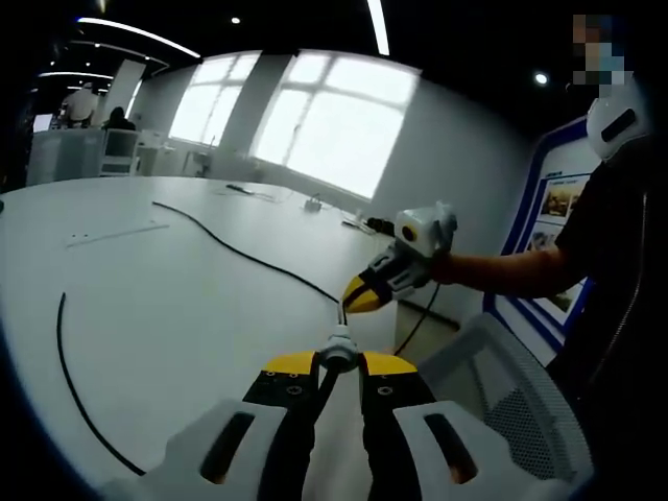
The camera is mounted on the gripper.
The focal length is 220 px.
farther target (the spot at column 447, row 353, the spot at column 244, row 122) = The spot at column 244, row 122
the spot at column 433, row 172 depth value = 2.1 meters
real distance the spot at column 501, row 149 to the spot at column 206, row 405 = 2.9 meters
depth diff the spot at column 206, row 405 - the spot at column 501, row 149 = -1.6 meters
